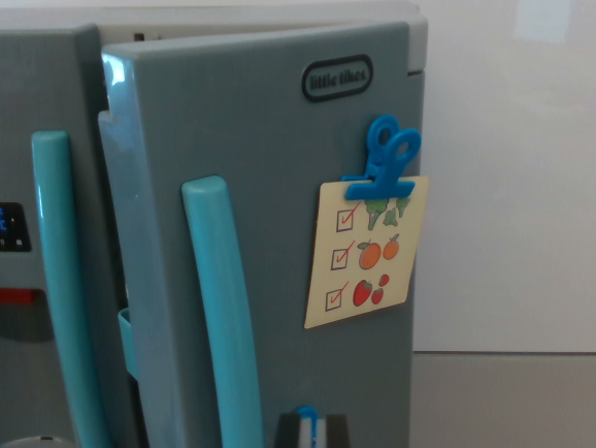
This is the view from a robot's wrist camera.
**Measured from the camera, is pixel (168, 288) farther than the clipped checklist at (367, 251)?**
no

